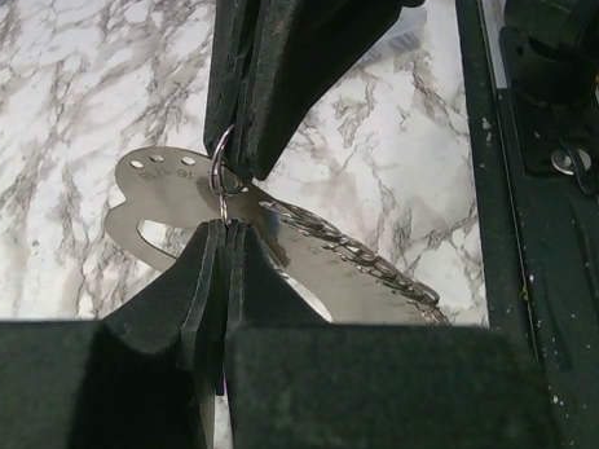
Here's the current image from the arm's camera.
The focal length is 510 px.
Input: Check whether the end effector's approach axis comes within 1 cm of the silvery key plate near <161, 179>. Answer yes or no.
Output: No
Input: Work out how far the silvery key plate near <161, 179> is from the camera's viewpoint. Give it in centimetres.
Output: 16.3 cm
